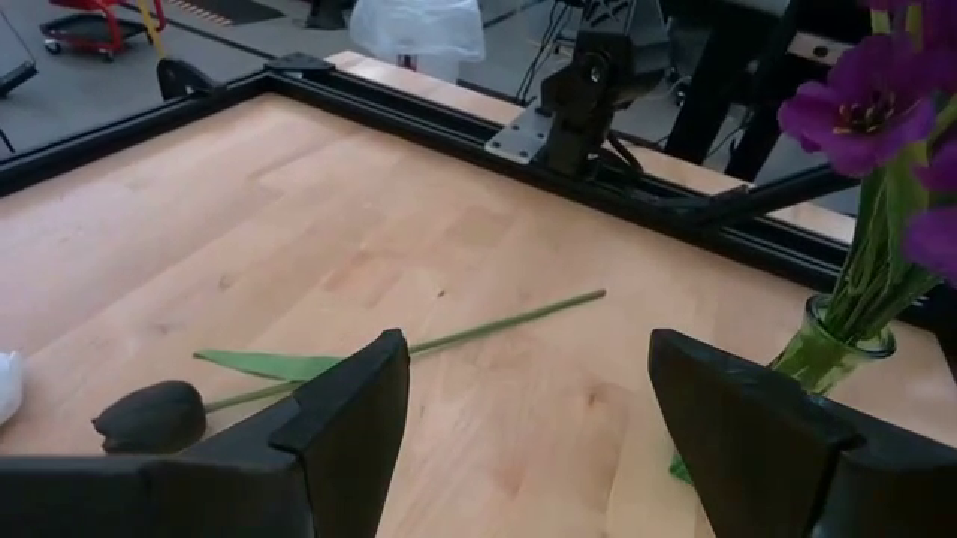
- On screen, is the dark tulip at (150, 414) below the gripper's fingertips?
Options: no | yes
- yes
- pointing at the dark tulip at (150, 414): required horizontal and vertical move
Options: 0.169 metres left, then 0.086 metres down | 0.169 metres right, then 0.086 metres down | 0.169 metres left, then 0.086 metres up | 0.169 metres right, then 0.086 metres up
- 0.169 metres left, then 0.086 metres down
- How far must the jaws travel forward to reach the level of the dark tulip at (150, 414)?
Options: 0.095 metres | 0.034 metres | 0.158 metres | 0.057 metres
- 0.095 metres
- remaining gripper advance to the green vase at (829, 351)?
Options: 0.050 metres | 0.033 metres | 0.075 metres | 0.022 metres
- 0.075 metres
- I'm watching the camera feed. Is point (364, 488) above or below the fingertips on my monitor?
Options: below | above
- below
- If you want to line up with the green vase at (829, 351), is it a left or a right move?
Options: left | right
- right
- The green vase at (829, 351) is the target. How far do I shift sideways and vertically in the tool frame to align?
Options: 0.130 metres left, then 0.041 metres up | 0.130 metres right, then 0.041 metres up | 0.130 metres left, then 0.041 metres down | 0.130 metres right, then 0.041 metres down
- 0.130 metres right, then 0.041 metres down
